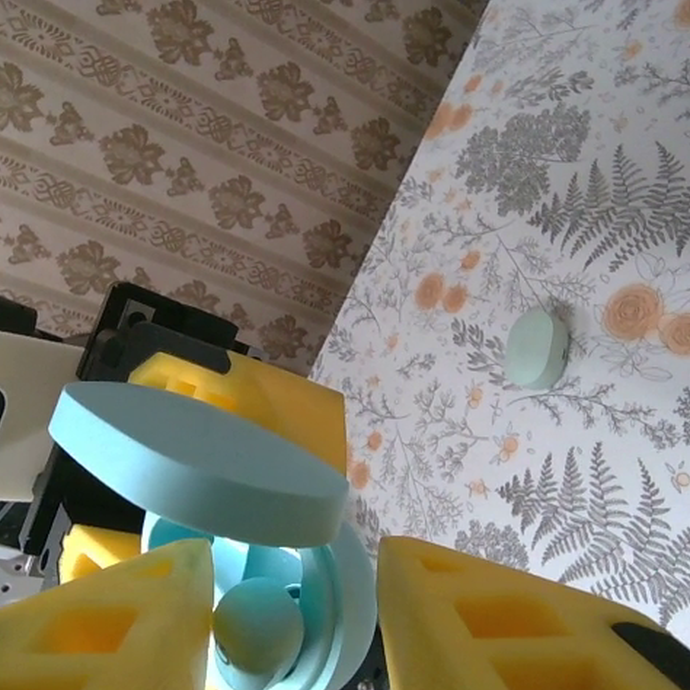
**Question:** I'm trying to aim at the earbud @ (258, 629) — tell me the sideways and up/down shift. Spell it out.
**Answer:** Left six millimetres / down seven millimetres.

